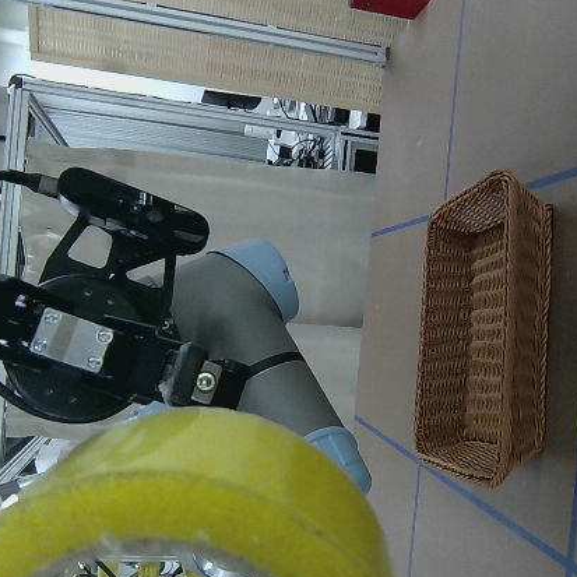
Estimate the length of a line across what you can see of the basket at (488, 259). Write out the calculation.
Real size ≈ 34.4 cm
Edges: (477, 482), (489, 175)
Apparent size = √((489 - 477)² + (482 - 175)²) = 307 px
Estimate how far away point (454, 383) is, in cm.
88.2
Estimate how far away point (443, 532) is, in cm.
93.5
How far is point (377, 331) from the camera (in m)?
1.320
